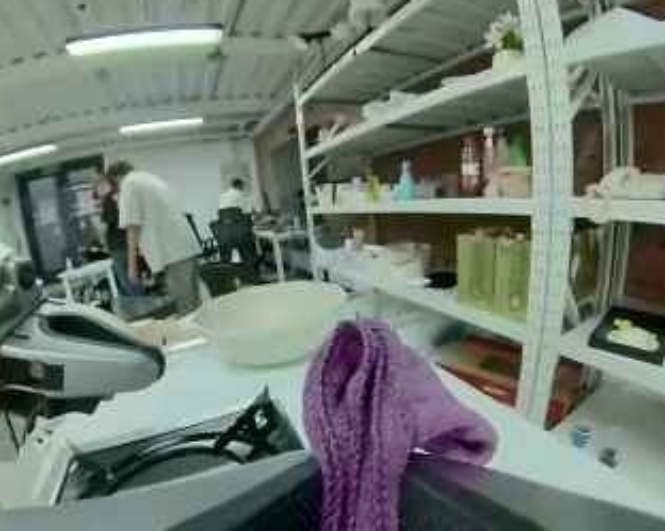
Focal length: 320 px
<question>i need the depth for the spot at (516, 120)
In cm, please. Just the number.</question>
<answer>143.8</answer>
<question>I wonder if the spot at (497, 457) is further away from the camera than the spot at (610, 397).</question>
<answer>No</answer>
<question>What distance separates the spot at (472, 33) from the spot at (610, 397) in cm? Just the number.</question>
<answer>183.9</answer>
<question>What is the true 3D distance from the spot at (254, 77) to the spot at (527, 97) in cm? Just the number.</question>
<answer>426.0</answer>
<question>Tell me the distance from the viewpoint to the spot at (254, 77). In cm, please. Just the number.</question>
<answer>433.5</answer>
<question>What's the camera depth reading for the spot at (472, 33) in cm? Just the number.</question>
<answer>137.8</answer>
